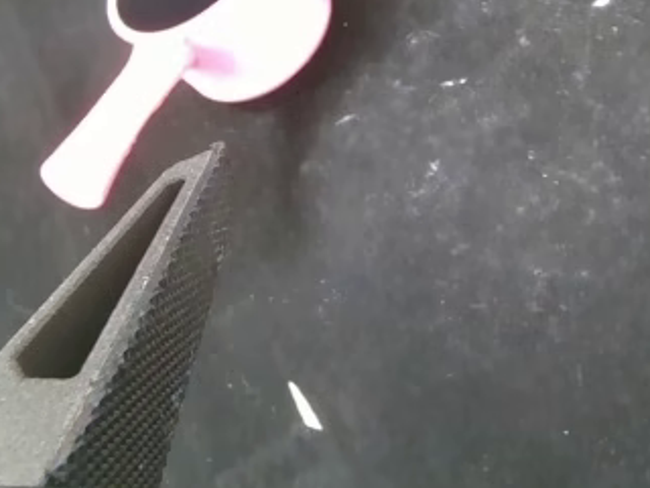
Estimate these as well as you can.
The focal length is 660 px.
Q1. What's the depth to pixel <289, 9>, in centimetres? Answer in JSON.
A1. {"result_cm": 27.8}

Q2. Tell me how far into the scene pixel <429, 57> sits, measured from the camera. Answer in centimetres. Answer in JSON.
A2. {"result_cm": 29.1}

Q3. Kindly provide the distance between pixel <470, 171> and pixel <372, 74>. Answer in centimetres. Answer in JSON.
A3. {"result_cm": 7.0}

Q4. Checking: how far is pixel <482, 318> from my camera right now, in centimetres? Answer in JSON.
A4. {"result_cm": 24.7}

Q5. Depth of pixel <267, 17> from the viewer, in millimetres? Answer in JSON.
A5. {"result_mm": 272}

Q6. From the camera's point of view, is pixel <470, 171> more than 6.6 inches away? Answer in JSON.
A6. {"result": true}

